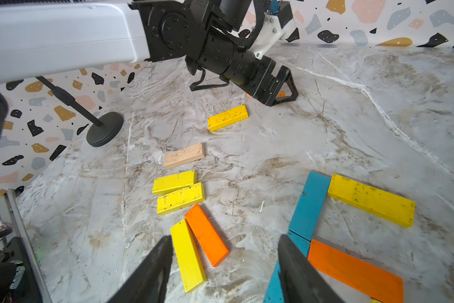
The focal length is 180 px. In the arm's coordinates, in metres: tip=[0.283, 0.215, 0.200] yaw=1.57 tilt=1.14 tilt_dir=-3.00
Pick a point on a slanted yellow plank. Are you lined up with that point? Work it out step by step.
Slanted yellow plank: pixel (189, 195)
Spot straight below the gripper: (267, 272)
Gap right in the picture ≈ -0.120 m
Gap up in the picture ≈ 0.106 m
Picture right, in the arm's axes = (cos(yaw), sin(yaw)) = (cos(1.57), sin(1.57)) = (0.001, 1.000)
Picture up, in the arm's axes = (-sin(yaw), cos(yaw)) = (-1.000, 0.001)
Move = gap right × picture right + gap up × picture up = -0.120 × (0.001, 1.000) + 0.106 × (-1.000, 0.001) = (-0.106, -0.120) m
Target = tip + move = (0.283, 0.215) + (-0.106, -0.120) = (0.177, 0.095) m
Distance to move = √((-0.106)² + (-0.120)²) = 0.160 m
Lined up (within 0.02 m)? 0.160 ≥ 0.02, so no
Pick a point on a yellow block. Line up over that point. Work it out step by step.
Yellow block: pixel (372, 200)
Spot straight below the gripper: (267, 272)
Gap right in the picture ≈ 0.147 m
Gap up in the picture ≈ 0.070 m
Picture right, in the arm's axes = (cos(yaw), sin(yaw)) = (cos(1.57), sin(1.57)) = (0.001, 1.000)
Picture up, in the arm's axes = (-sin(yaw), cos(yaw)) = (-1.000, 0.001)
Move = gap right × picture right + gap up × picture up = 0.147 × (0.001, 1.000) + 0.070 × (-1.000, 0.001) = (-0.070, 0.147) m
Target = tip + move = (0.283, 0.215) + (-0.070, 0.147) = (0.213, 0.362) m
Distance to move = √((-0.070)² + 0.147²) = 0.163 m
Lined up before moving (within 0.02 m)? 0.163 ≥ 0.02, so no
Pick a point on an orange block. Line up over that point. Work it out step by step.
Orange block: pixel (212, 244)
Spot straight below the gripper: (267, 272)
Gap right in the picture ≈ -0.074 m
Gap up in the picture ≈ 0.032 m
Picture right, in the arm's axes = (cos(yaw), sin(yaw)) = (cos(1.57), sin(1.57)) = (0.001, 1.000)
Picture up, in the arm's axes = (-sin(yaw), cos(yaw)) = (-1.000, 0.001)
Move = gap right × picture right + gap up × picture up = -0.074 × (0.001, 1.000) + 0.032 × (-1.000, 0.001) = (-0.032, -0.074) m
Target = tip + move = (0.283, 0.215) + (-0.032, -0.074) = (0.251, 0.141) m
Distance to move = √((-0.032)² + (-0.074)²) = 0.081 m
Lined up before moving (within 0.02 m)? 0.081 ≥ 0.02, so no
